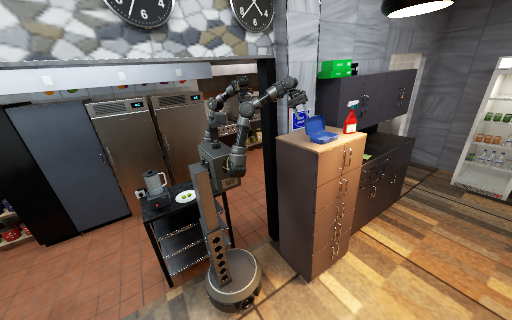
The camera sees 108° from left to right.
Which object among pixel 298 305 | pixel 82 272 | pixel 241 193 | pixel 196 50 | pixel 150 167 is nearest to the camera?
pixel 196 50

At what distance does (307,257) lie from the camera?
180.2cm

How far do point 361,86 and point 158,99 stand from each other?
2.619 meters

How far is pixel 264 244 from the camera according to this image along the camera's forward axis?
2.411m

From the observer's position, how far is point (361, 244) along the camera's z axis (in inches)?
90.44

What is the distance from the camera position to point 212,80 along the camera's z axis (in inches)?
195.50

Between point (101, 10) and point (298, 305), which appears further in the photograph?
point (298, 305)

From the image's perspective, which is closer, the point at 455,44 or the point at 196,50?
the point at 196,50

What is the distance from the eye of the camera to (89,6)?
3.195ft

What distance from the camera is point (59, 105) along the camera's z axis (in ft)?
7.391

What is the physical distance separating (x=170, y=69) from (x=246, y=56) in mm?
1689

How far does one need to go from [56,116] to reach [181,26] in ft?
7.284

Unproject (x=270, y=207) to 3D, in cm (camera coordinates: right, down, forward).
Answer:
(17.5, 57.3, 227.4)

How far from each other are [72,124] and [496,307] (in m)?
4.747

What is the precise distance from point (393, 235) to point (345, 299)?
1.147 metres

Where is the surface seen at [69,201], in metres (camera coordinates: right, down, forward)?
(-2.556, 0.569, 2.583)

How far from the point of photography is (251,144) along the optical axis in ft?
17.726

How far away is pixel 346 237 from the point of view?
200.4cm

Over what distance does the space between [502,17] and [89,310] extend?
247.70 inches

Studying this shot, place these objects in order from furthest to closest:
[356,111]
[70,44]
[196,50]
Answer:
[356,111] > [196,50] > [70,44]

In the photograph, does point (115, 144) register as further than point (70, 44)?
Yes

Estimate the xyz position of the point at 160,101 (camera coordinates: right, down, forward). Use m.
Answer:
(-1.402, -0.859, 2.766)

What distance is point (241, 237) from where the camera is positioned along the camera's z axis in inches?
100.22
